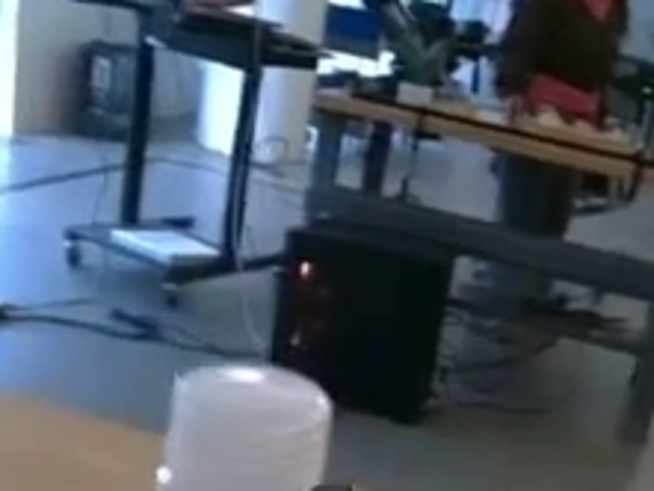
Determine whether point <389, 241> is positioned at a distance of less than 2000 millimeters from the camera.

No

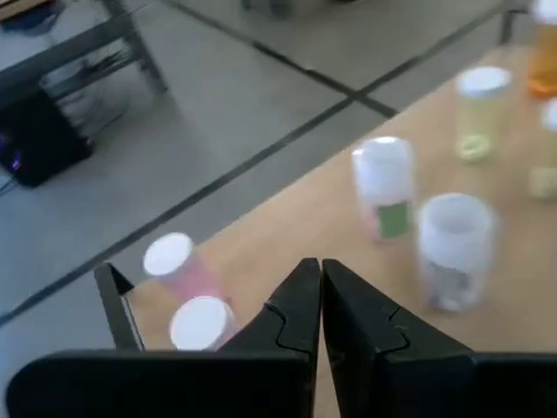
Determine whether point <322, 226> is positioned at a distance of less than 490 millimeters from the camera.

Yes

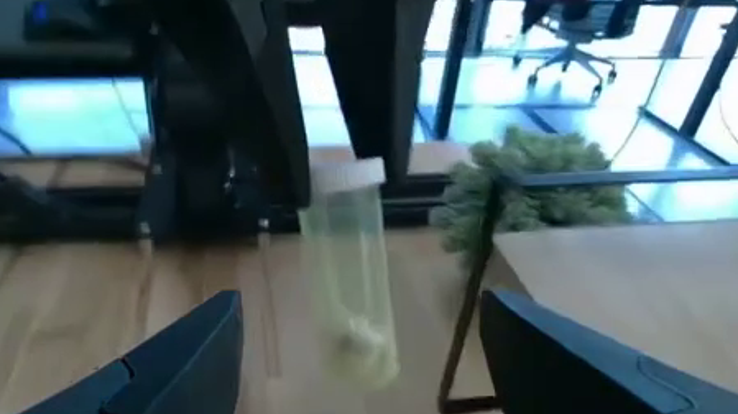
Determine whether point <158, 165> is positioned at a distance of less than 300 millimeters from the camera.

No

